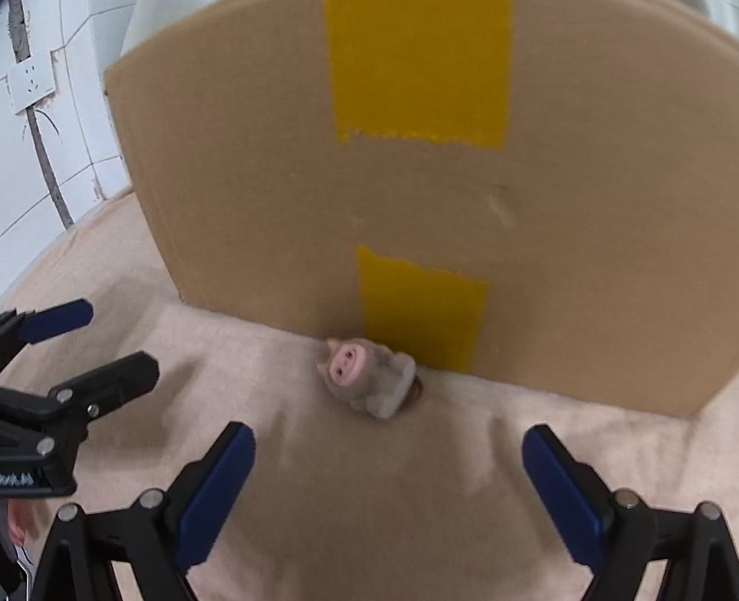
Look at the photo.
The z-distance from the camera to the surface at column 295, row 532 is 0.109 m.
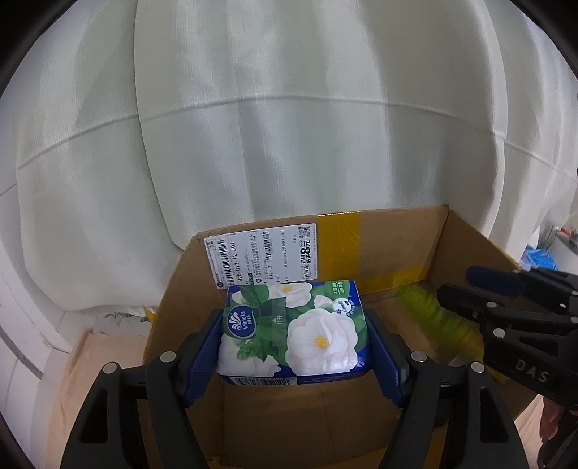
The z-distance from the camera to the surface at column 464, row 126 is 0.161 m.
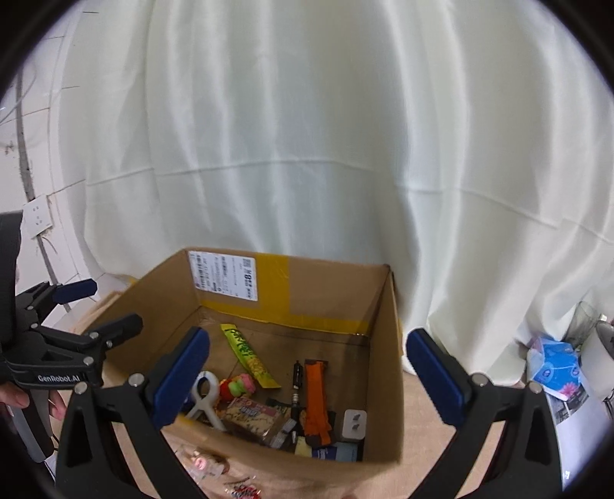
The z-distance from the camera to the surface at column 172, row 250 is 0.381 m.
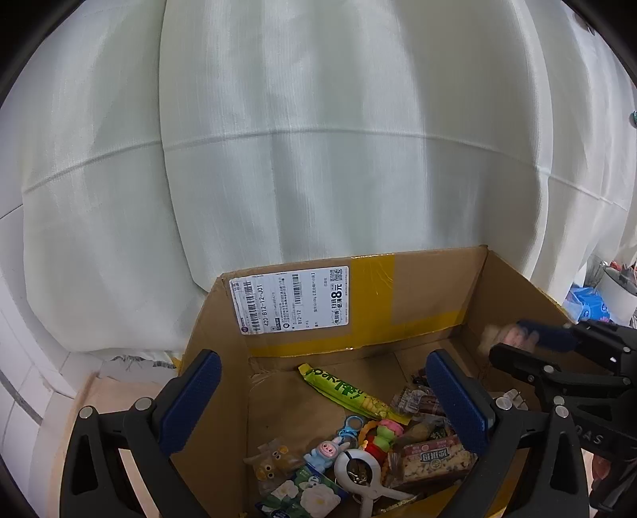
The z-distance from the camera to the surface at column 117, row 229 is 0.156 m.
